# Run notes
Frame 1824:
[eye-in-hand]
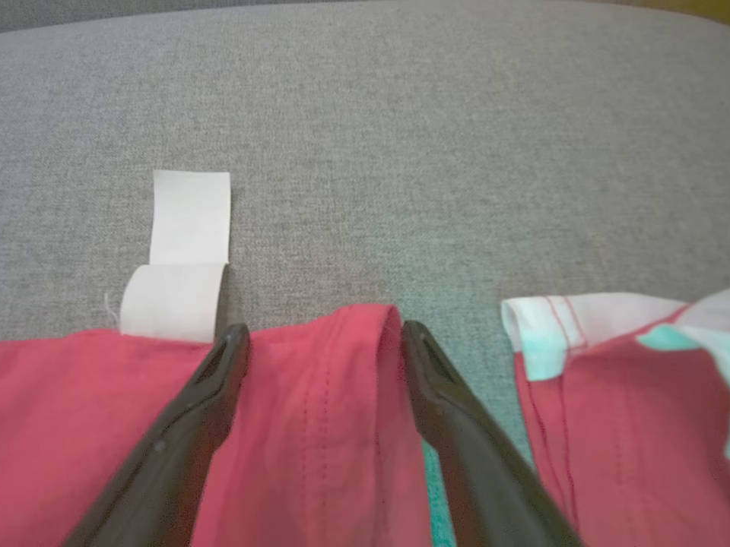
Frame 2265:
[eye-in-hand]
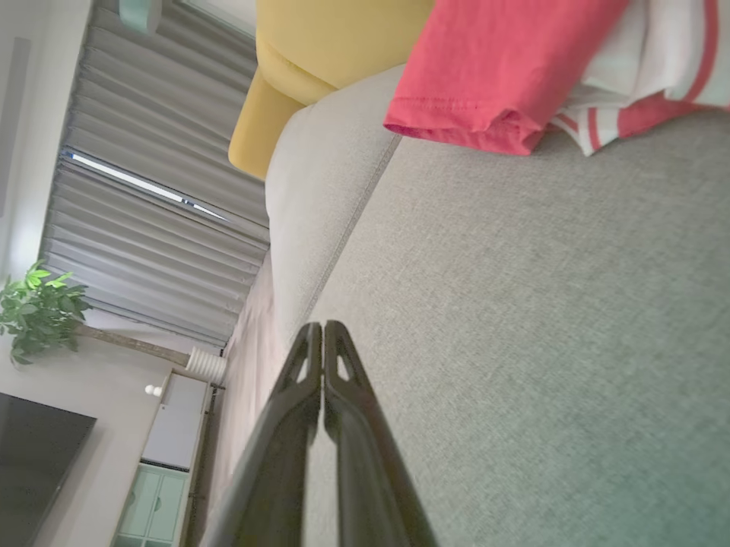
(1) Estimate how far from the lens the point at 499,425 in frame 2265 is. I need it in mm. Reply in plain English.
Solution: It's 158 mm away.
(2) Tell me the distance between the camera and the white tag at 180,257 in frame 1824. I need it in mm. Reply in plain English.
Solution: Close to 116 mm.
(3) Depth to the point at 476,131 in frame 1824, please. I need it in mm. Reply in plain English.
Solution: Looks like 152 mm.
